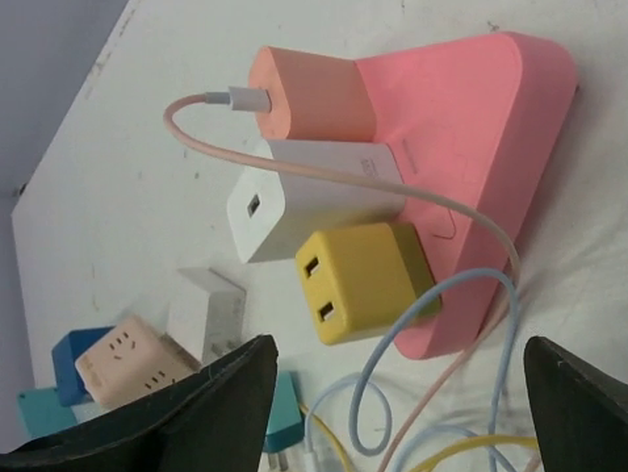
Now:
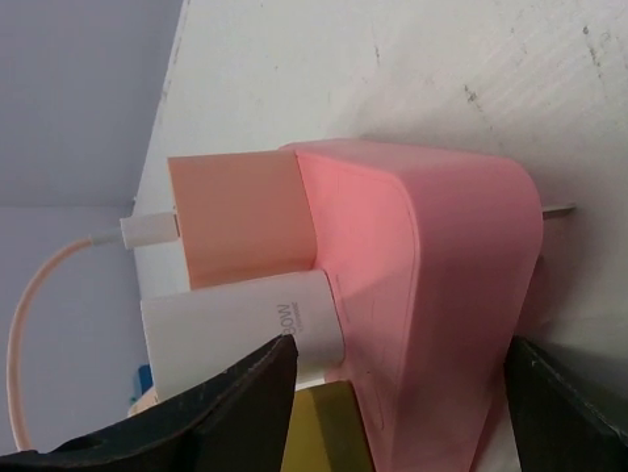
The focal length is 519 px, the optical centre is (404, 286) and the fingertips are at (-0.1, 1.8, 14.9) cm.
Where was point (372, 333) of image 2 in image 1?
[450, 165]
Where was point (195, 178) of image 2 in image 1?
[291, 61]
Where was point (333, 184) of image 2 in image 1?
[412, 65]
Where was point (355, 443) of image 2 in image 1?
[418, 262]
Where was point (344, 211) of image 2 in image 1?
[425, 85]
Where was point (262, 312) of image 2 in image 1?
[351, 162]
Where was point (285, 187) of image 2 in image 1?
[352, 84]
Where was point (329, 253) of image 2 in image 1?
[395, 125]
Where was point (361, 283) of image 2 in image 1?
[441, 129]
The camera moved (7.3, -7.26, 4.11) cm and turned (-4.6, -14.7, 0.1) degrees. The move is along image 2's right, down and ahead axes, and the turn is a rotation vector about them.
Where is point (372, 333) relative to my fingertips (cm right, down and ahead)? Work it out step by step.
Same point in image 1: (450, 165)
Lens distortion: small
Corrected for the turn = (450, 165) rotated by (4.6, 14.7, -0.1) degrees = (593, 111)
Parallax in y = 111 − 333 = -222 px
Pixels from centre = 111 − 286 = -175 px
Depth = (focal length × move down − pixels from centre × move ahead) ÷ parallax = (519 × (-7.26) − (-175) × 4.11) ÷ (-222) = (-3767.94 − (-719.25)) ÷ (-222) = -3048.69 ÷ (-222) = 13.7 cm
Right of the camera = (x − centre x) × depth ÷ focal length = (372 − 404) × 13.7 ÷ 519 = -0.8 cm
Down from the camera = (y − centre y) × depth ÷ focal length = (333 − 286) × 13.7 ÷ 519 = 1.2 cm
From the fingertips = (right, down, depth) − fingertips = (-0.8, 1.2, 13.7) − (-0.1, 1.8, 14.9) = (-0.7, -0.6, -1.2) cm
Would the fingertips close on that exact spot? maybe
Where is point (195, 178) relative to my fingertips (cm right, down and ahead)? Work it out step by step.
Same point in image 1: (291, 61)
Lens distortion: small
Corrected for the turn = (291, 61) rotated by (4.6, 14.7, -0.1) degrees = (424, 15)
Parallax in x = 424 − 195 = 229 px
Pixels from centre = 424 − 404 = 20 px
Depth = (focal length × move right − pixels from centre × move ahead) ÷ parallax = (519 × 7.3 − 20 × 4.11) ÷ 229 = (3788.7 − 82.2) ÷ 229 = 3706.5 ÷ 229 = 16.2 cm
Right of the camera = (x − centre x) × depth ÷ focal length = (195 − 404) × 16.2 ÷ 519 = -6.5 cm
Down from the camera = (y − centre y) × depth ÷ focal length = (178 − 286) × 16.2 ÷ 519 = -3.4 cm
From the fingertips = (right, down, depth) − fingertips = (-6.5, -3.4, 16.2) − (-0.1, 1.8, 14.9) = (-6.4, -5.2, 1.3) cm
Would the fingertips close on that exact spot? no
